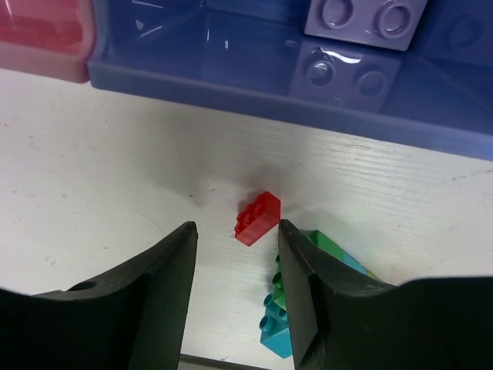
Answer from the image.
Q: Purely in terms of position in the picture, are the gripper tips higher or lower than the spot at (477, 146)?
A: The gripper tips are lower in the picture.
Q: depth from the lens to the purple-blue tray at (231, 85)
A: 5.0 cm or so.
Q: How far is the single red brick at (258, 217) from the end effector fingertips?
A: Around 1.1 cm to the single red brick at (258, 217).
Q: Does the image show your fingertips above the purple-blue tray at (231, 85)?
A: No.
